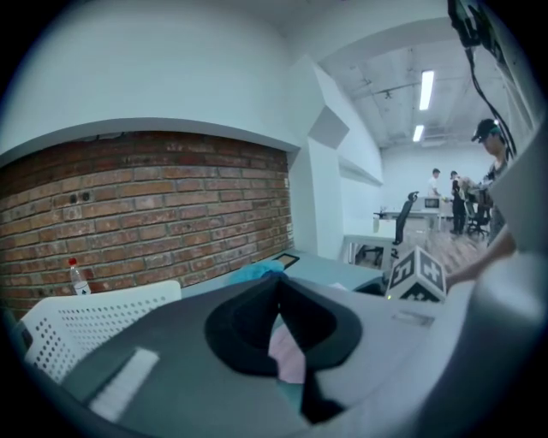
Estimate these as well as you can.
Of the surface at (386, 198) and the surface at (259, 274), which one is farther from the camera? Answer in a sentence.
Between the surface at (259, 274) and the surface at (386, 198), the more distant from the lens is the surface at (386, 198).

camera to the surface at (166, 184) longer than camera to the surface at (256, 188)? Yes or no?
no

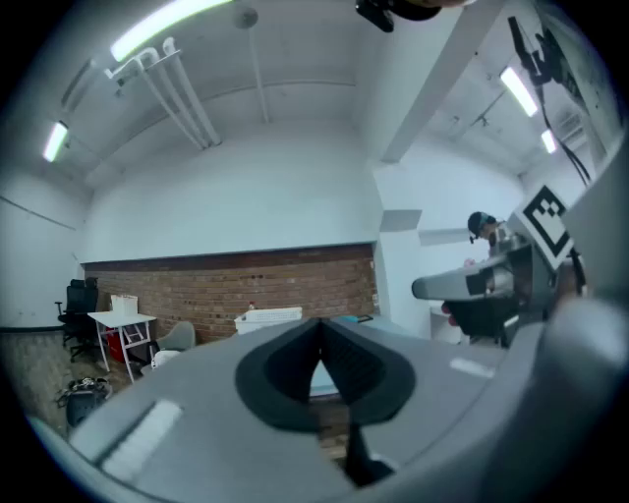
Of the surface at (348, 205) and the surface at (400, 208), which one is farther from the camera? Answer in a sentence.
Between the surface at (400, 208) and the surface at (348, 205), the more distant from the lens is the surface at (348, 205).

